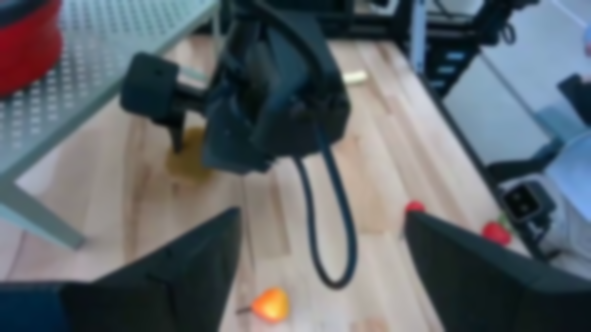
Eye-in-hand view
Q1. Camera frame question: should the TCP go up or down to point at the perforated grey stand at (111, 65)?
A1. up

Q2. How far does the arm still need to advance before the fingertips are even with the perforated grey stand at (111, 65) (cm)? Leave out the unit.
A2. 19.2

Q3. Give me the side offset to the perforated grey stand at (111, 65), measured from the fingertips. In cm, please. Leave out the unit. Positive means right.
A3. -18.3

